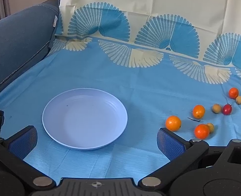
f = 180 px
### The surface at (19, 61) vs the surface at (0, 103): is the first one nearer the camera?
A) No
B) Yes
A

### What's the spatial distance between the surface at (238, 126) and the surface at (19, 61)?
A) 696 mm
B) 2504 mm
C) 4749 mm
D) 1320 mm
A

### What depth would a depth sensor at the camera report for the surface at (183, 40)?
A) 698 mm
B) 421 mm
A

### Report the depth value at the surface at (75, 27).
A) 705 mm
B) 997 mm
A

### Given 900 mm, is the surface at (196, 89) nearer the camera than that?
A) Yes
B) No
A

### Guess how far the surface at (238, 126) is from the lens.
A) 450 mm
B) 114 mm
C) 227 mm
A

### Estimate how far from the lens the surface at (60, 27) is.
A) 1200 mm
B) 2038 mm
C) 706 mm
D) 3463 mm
C

